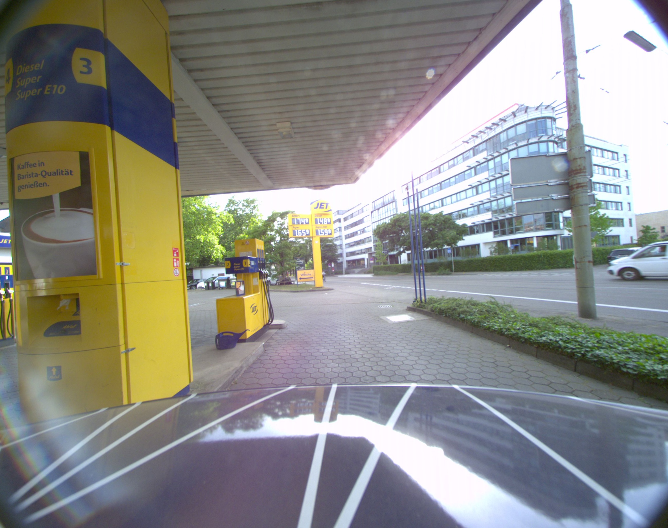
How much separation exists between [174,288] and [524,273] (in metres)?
29.1

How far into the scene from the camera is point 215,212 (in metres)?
35.9

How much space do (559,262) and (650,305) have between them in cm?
2028

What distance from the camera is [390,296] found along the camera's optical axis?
46.2 ft

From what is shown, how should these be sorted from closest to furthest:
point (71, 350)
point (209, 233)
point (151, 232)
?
point (71, 350)
point (151, 232)
point (209, 233)

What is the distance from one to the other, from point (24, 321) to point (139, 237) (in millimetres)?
946

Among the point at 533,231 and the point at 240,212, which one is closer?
the point at 533,231

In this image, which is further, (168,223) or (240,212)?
(240,212)

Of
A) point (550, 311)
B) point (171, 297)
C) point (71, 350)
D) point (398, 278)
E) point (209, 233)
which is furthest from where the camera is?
point (209, 233)

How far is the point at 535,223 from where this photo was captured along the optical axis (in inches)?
1218

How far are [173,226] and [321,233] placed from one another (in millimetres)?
18526

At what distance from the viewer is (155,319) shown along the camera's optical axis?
92.2 inches

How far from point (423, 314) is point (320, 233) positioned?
14.8 m

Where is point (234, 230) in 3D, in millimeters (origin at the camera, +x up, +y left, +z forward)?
(8641, 24371, 56900)

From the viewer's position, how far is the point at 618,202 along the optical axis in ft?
142

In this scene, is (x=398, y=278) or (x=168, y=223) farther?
(x=398, y=278)

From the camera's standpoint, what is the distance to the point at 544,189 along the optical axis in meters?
6.22

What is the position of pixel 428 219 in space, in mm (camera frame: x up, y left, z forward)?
(6358, -12527, 31394)

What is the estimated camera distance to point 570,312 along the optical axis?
7.60 meters

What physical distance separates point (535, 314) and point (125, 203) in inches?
393

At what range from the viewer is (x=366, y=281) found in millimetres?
28867

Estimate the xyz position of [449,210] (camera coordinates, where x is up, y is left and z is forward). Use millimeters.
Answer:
(10074, -20568, 42328)

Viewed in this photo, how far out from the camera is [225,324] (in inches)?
181
